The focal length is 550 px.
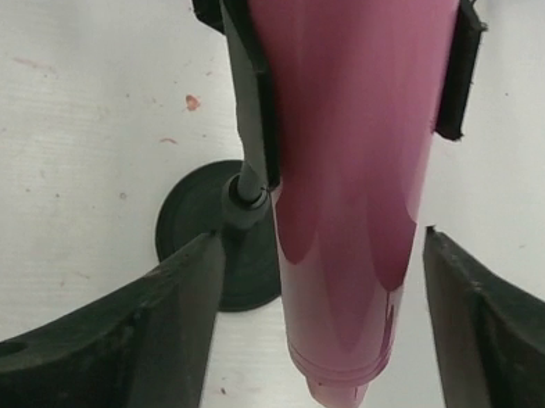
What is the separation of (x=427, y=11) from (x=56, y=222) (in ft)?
1.203

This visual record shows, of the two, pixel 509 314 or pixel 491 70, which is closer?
pixel 509 314

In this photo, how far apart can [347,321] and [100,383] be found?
6.9 cm

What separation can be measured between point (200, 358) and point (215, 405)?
0.278 meters

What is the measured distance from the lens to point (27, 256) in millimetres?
392

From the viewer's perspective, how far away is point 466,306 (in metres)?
0.094

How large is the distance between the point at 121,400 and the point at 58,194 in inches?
13.49

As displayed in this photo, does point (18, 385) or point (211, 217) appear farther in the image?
point (211, 217)

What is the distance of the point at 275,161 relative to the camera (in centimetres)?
10.2

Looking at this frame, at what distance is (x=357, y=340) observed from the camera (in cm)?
14.1

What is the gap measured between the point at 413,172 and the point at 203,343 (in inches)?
2.51

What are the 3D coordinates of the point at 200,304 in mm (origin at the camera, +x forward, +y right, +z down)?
(129, -16, 23)

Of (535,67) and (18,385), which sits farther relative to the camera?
(535,67)

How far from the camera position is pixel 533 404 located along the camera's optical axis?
0.062 meters

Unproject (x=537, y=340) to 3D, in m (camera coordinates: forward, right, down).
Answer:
(0.073, 0.037, 0.019)

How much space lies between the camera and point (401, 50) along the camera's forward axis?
0.080m

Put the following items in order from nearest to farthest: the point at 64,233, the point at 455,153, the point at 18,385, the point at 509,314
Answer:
the point at 18,385, the point at 509,314, the point at 64,233, the point at 455,153

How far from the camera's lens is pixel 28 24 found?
423 mm

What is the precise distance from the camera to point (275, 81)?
91 mm

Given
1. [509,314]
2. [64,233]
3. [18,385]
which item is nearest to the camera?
[18,385]

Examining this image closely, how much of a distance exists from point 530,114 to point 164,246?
1.085 feet

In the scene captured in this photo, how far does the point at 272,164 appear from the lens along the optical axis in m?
0.102

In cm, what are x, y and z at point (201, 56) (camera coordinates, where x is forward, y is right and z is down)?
(43.4, -5.5, -11.7)
